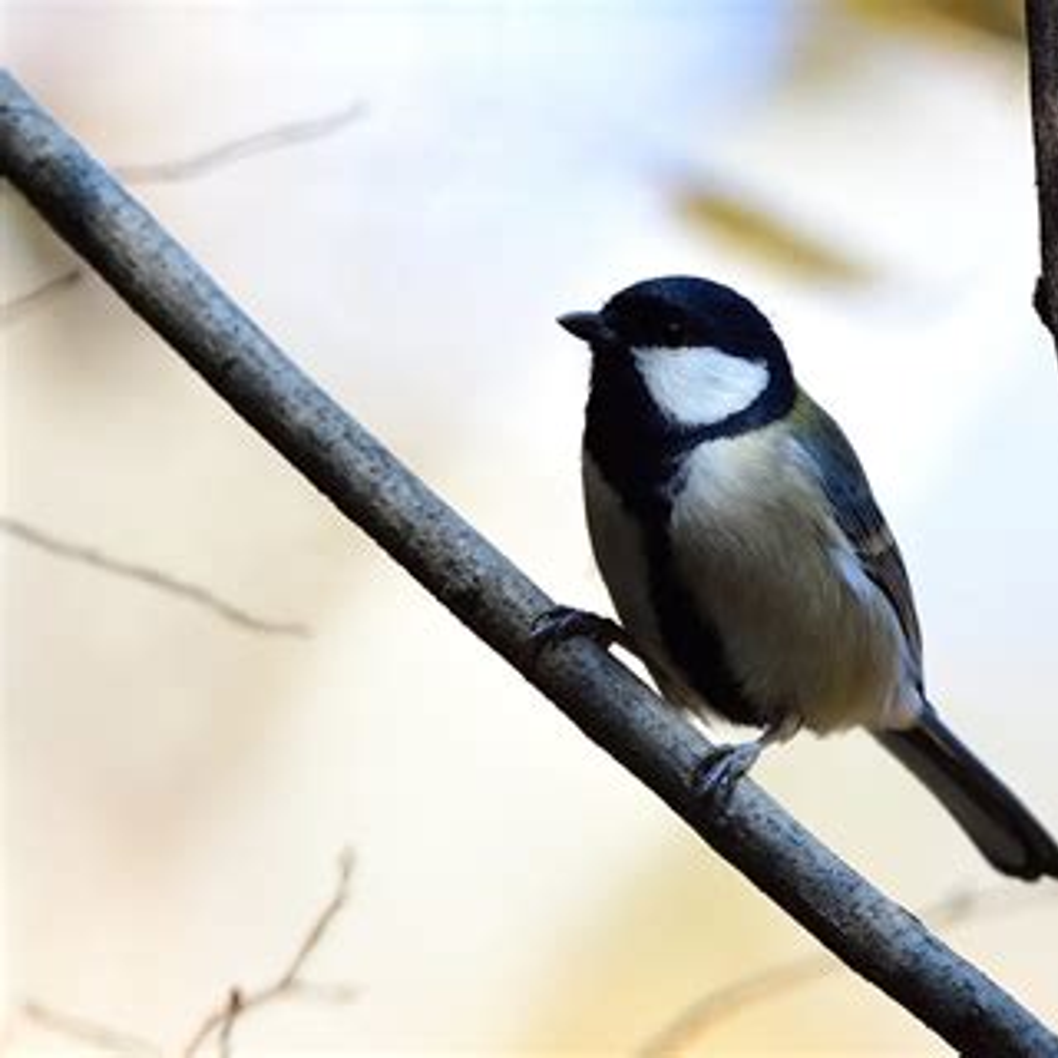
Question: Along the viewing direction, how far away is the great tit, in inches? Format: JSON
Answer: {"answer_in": 19.2}

